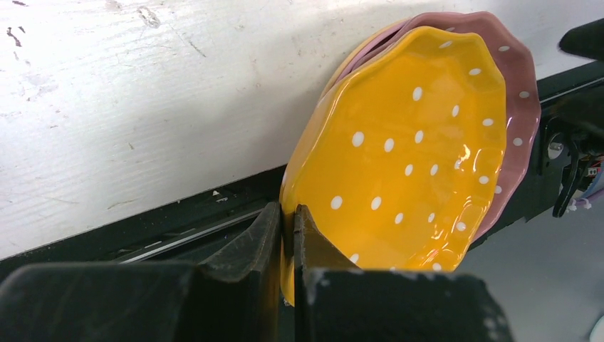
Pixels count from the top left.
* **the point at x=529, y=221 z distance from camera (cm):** 38.1
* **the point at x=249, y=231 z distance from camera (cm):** 10.4
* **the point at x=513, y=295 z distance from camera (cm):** 41.7
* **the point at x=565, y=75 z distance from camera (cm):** 33.3
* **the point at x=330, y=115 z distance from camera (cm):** 13.0
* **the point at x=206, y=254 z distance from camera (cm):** 22.2
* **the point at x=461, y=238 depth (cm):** 24.6
